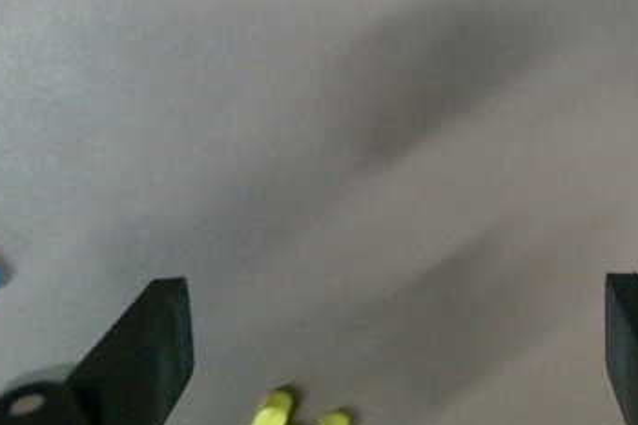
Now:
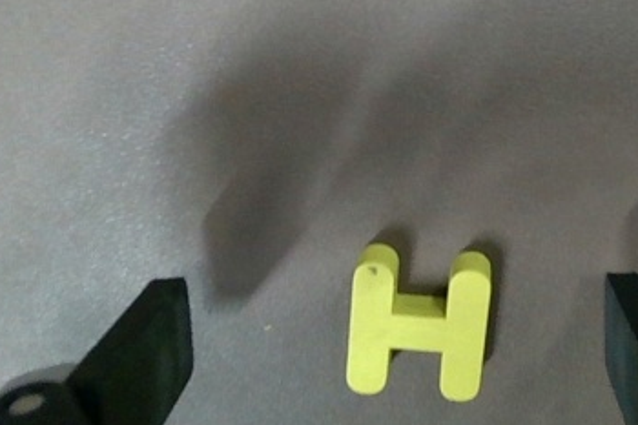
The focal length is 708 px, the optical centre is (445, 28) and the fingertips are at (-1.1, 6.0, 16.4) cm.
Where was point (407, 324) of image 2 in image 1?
out of view
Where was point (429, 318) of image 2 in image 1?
out of view
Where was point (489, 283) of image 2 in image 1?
out of view
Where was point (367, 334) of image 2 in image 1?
out of view
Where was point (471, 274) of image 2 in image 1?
out of view
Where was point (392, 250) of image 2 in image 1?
[289, 398]
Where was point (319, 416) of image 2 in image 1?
out of view
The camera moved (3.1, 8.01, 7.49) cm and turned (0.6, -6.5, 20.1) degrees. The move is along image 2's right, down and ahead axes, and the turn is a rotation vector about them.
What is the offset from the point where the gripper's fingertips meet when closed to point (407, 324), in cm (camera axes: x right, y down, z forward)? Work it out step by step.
Same point in image 1: out of view, so can't triangulate
Estimated depth ≈ 15.0 cm
Right of the camera = (x − centre x) × depth ÷ focal length = (407 − 445) × 15.0 ÷ 708 = -0.8 cm
Down from the camera = (y − centre y) × depth ÷ focal length = (324 − 28) × 15.0 ÷ 708 = 6.3 cm
Offset = (right, down, depth) − fingertips = (-0.8, 6.3, 15.0) − (-1.1, 6.0, 16.4) = (0.3, 0.3, -1.4) cm
Is that point where the fingertips would close? yes
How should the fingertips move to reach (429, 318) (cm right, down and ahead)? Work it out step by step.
Same point in image 1: out of view, so can't triangulate
Estimated depth ≈ 15.0 cm
Right of the camera = (x − centre x) × depth ÷ focal length = (429 − 445) × 15.0 ÷ 708 = -0.3 cm
Down from the camera = (y − centre y) × depth ÷ focal length = (318 − 28) × 15.0 ÷ 708 = 6.1 cm
Offset = (right, down, depth) − fingertips = (-0.3, 6.1, 15.0) − (-1.1, 6.0, 16.4) = (0.8, 0.1, -1.4) cm
Is that point where the fingertips would close? yes
